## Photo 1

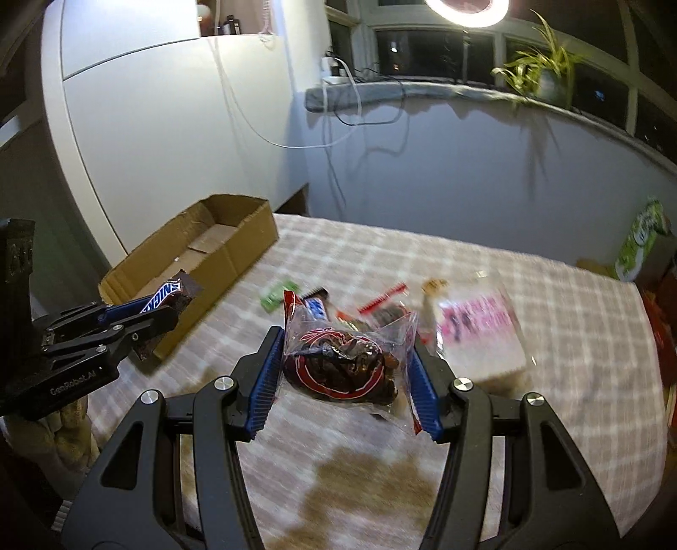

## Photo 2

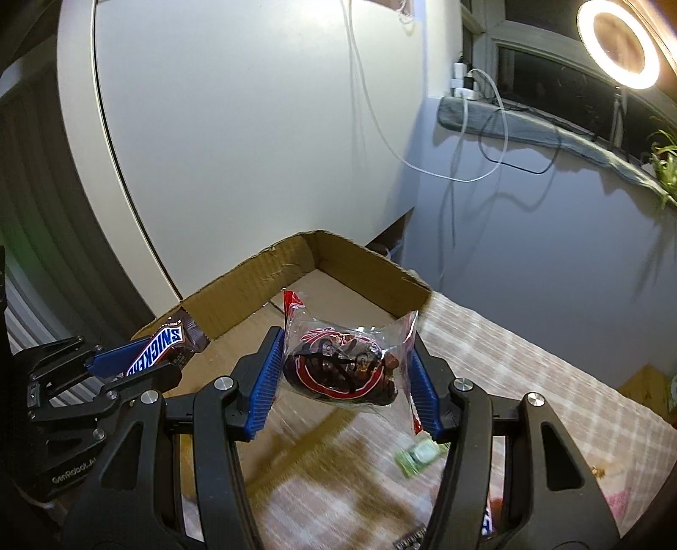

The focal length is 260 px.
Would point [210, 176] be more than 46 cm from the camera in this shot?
No.
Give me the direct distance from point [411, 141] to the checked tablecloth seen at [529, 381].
55.6 cm.
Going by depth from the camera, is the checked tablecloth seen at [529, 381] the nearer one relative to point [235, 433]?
No.
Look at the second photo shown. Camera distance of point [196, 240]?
27.2 cm.
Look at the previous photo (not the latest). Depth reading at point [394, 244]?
34.6 cm.
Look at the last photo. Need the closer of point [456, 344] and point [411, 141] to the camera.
Point [456, 344].
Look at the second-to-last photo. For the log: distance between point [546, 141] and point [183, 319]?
83.8 cm.
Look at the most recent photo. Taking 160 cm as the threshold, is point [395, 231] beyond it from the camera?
No.
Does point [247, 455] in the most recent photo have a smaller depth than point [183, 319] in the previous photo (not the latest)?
Yes.
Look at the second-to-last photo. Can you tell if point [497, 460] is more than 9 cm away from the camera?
Yes.
